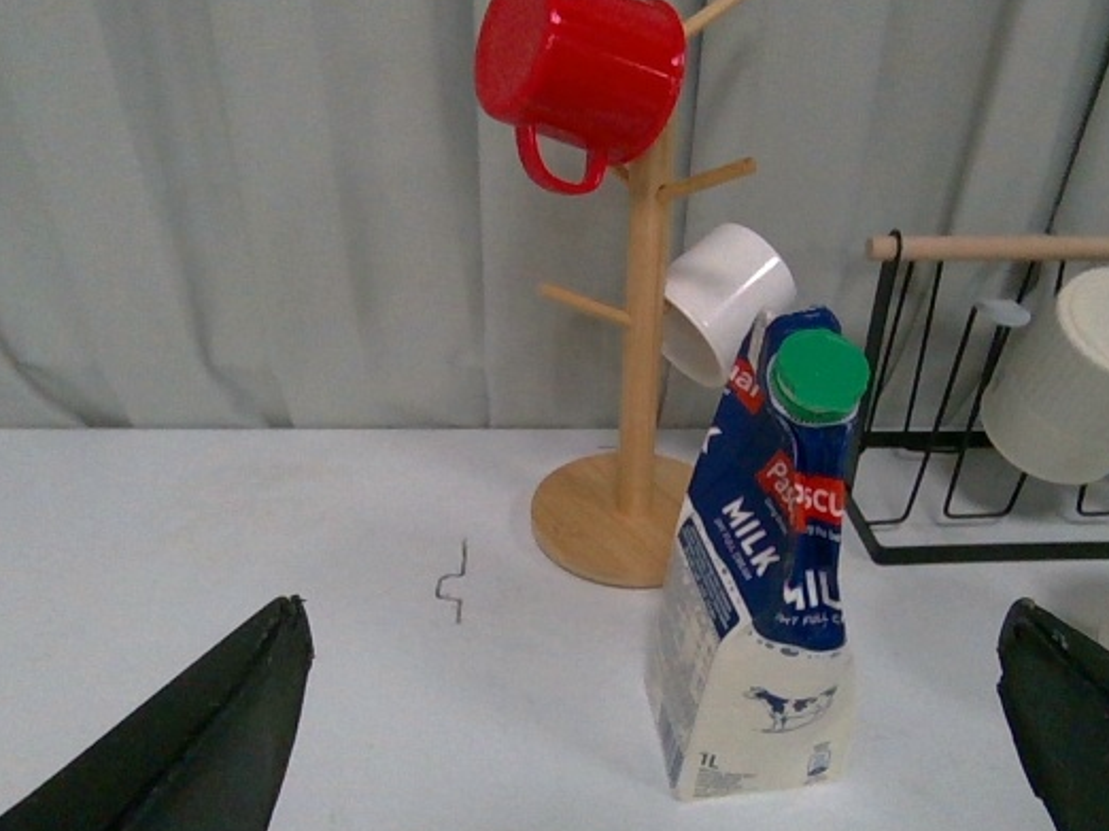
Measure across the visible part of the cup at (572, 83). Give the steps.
Actual size ≈ 8.9 cm
Edges: (477, 52), (668, 115)
Size in the image = √((668 - 477)² + (115 - 52)²) = 201 px
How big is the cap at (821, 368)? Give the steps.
Actual size ≈ 3.2 cm
Edges: (796, 420), (838, 336)
Size in the image = √((838 - 796)² + (420 - 336)²) = 94 px
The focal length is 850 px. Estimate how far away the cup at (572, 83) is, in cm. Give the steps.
Distance from the camera = focal length · actual size / size in the image = 850 · 8.9 / 201 = 37.6 cm
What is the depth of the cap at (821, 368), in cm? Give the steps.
Distance from the camera = focal length · actual size / size in the image = 850 · 3.2 / 94 = 28.9 cm
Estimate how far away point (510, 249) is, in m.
0.519
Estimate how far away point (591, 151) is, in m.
0.383
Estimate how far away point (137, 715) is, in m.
0.077
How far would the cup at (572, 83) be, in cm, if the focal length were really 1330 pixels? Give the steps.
Distance from the camera = focal length · actual size / size in the image = 1330 · 8.9 / 201 = 58.9 cm
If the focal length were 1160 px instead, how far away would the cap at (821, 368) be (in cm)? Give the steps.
Distance from the camera = focal length · actual size / size in the image = 1160 · 3.2 / 94 = 39.5 cm
